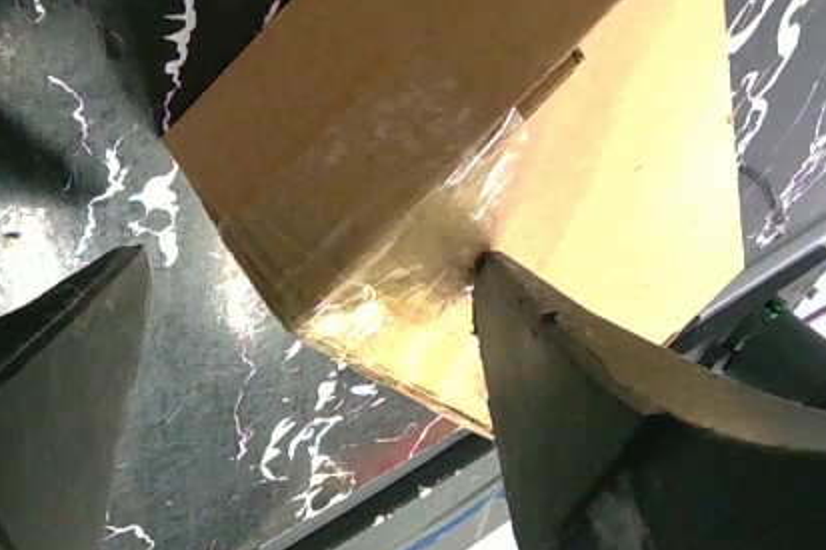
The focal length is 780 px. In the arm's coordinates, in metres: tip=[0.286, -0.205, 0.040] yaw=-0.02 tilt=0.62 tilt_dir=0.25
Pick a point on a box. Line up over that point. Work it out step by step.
Box: at (499, 71)
Where the gripper would land: (306, 264)
Error right in the picture ≈ 0.025 m
Error up in the picture ≈ 0.044 m
Picture right, in the arm's axes = (cos(yaw), sin(yaw)) = (cos(-0.02), sin(-0.02)) = (1.000, -0.020)
Picture up, in the arm's axes = (-sin(yaw), cos(yaw)) = (0.020, 1.000)
Move = error right × picture right + error up × picture up = 0.025 × (1.000, -0.020) + 0.044 × (0.020, 1.000) = (0.026, 0.043) m
New position = tip + move = (0.286, -0.205) + (0.026, 0.043) = (0.312, -0.162) m
Distance to move = √(0.026² + 0.043²) = 0.050 m
Lined up to begin with (within 0.02 m)? 0.050 ≥ 0.02, so no
